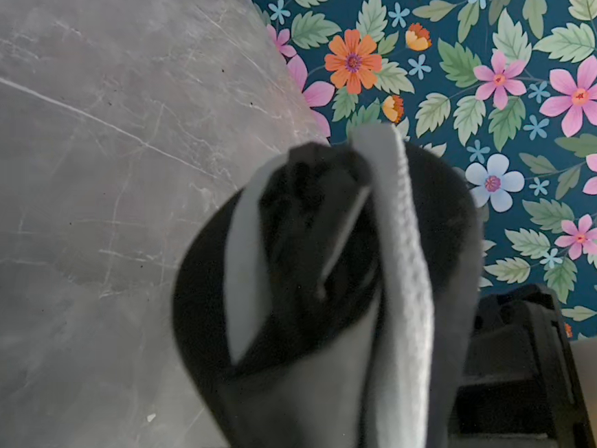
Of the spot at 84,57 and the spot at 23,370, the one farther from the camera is the spot at 84,57.
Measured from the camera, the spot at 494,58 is 60.9 centimetres away.
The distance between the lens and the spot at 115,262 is 32.8 centimetres.
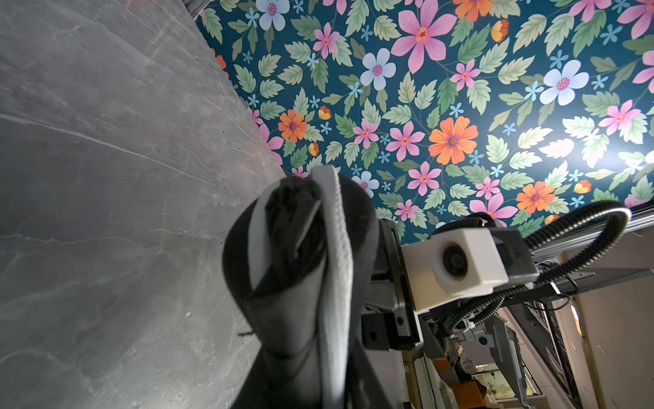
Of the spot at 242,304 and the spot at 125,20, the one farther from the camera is the spot at 125,20.
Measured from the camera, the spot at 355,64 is 59.5 centimetres away.
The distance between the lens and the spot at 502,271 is 11.4 centimetres.
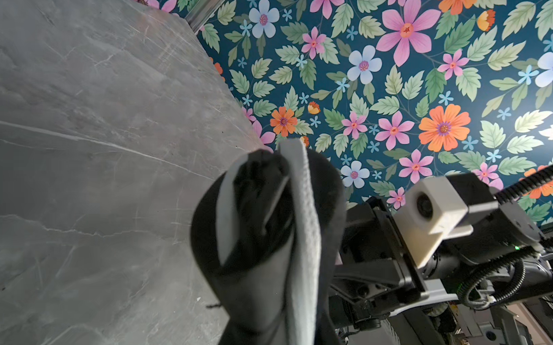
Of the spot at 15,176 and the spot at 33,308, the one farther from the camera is the spot at 15,176.
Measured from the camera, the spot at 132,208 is 29.1 centimetres away.
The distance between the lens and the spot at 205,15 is 65.8 centimetres.
